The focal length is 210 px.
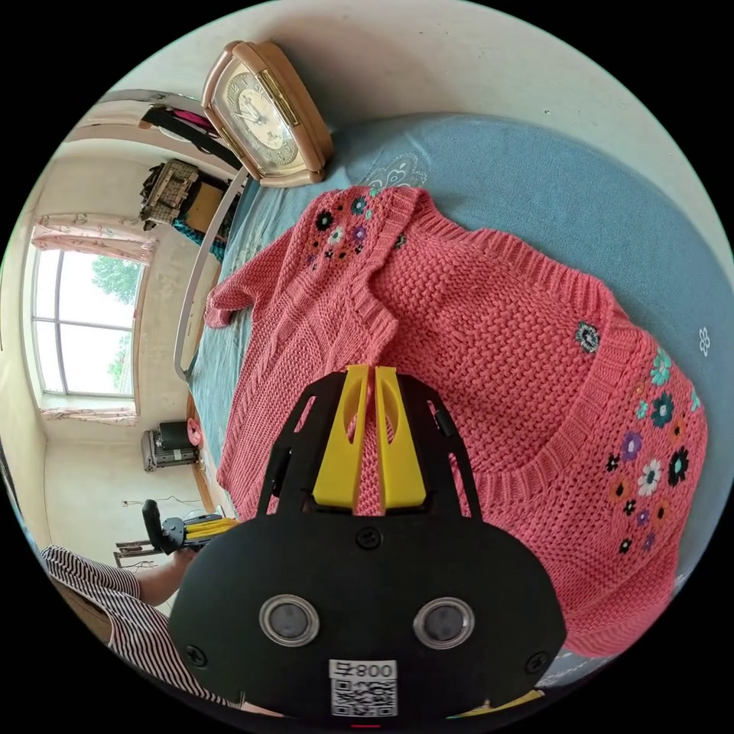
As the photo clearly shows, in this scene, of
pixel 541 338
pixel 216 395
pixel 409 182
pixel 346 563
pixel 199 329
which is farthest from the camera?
pixel 199 329

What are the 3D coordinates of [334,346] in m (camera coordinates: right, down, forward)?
(-0.035, -0.025, 0.204)

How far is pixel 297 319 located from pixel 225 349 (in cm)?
32.5

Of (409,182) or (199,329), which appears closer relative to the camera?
(409,182)

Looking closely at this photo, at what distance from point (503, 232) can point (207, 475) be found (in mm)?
3706

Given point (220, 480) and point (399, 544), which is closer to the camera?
point (399, 544)

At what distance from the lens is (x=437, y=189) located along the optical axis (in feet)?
0.51

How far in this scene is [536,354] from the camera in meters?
0.11

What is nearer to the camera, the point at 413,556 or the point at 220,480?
the point at 413,556

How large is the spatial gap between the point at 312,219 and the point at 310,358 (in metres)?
0.17

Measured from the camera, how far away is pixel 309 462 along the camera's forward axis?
0.07 m

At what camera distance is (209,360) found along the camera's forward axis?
51.6cm

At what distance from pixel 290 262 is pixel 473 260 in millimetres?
213

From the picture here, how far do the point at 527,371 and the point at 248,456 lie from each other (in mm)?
403

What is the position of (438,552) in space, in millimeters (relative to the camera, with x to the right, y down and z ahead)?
(17, 45, 40)

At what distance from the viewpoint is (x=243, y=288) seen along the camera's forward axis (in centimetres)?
29.0

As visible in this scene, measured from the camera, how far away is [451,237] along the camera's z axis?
14.6cm

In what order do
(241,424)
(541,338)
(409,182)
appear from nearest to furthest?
(541,338), (409,182), (241,424)

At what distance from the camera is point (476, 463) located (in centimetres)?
13.3

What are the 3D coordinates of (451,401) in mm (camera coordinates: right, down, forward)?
(58, 21, 146)

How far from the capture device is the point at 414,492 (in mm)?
60

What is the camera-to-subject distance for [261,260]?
0.907 feet

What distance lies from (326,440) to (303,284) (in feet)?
0.70
